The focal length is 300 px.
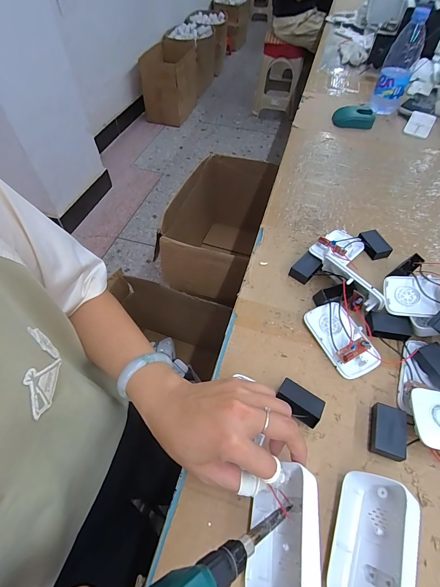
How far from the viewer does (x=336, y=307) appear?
394 mm

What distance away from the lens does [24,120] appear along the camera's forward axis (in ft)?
4.99

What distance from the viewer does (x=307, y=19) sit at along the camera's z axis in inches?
81.66

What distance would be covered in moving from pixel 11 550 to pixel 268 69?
112.92 inches

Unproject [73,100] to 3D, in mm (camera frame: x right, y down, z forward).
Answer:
(-732, -966, 1475)

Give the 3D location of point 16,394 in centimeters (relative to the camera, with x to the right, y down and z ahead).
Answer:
(-13.8, 6.9, 19.9)

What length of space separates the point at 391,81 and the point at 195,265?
73.1 centimetres

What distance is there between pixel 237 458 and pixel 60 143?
184.4 cm

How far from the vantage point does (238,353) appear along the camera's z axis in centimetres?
36.2

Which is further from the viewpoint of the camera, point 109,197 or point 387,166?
point 109,197

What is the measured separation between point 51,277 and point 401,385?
399mm

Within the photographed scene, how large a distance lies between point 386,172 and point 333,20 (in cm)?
118.8

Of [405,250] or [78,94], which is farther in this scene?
[78,94]

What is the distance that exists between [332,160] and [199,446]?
62.8 centimetres

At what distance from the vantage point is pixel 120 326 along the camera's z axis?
1.120 ft

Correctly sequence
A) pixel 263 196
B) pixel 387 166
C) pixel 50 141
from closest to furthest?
1. pixel 387 166
2. pixel 263 196
3. pixel 50 141

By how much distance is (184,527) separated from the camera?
0.26 metres

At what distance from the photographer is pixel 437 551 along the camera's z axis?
0.26m

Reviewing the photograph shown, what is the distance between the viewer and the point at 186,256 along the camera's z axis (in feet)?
3.32

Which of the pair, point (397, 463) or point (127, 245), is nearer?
point (397, 463)

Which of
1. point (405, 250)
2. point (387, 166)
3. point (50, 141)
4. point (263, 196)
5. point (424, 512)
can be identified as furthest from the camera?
point (50, 141)

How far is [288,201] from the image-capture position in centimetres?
54.6

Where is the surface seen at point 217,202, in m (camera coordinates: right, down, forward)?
(-0.014, -0.466, 1.512)
